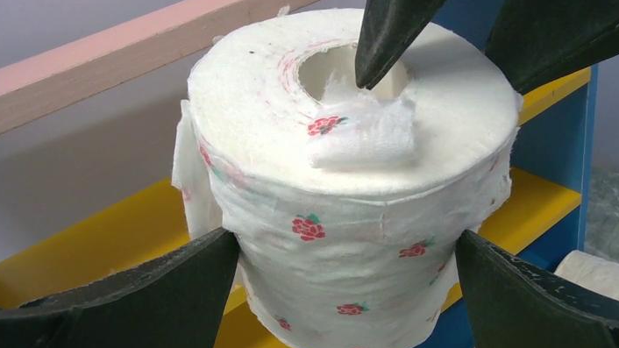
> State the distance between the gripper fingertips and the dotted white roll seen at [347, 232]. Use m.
0.047
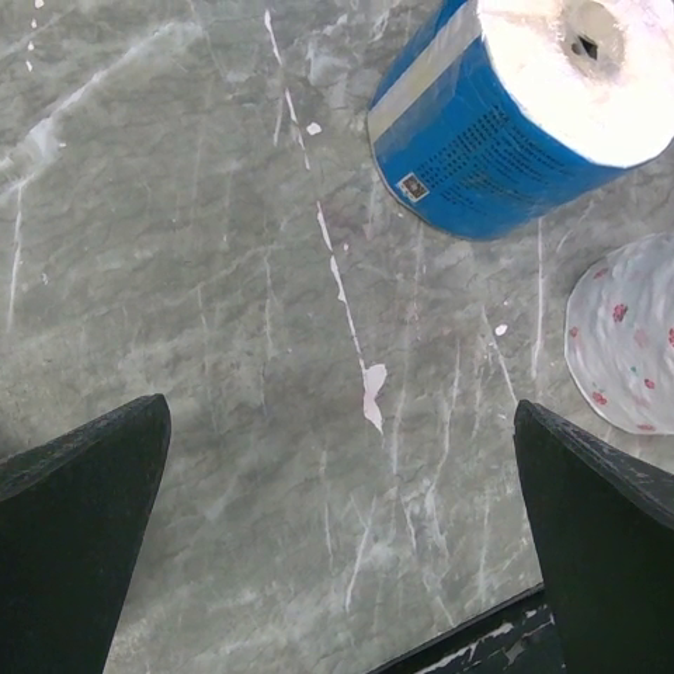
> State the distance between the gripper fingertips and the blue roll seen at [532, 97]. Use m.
0.148
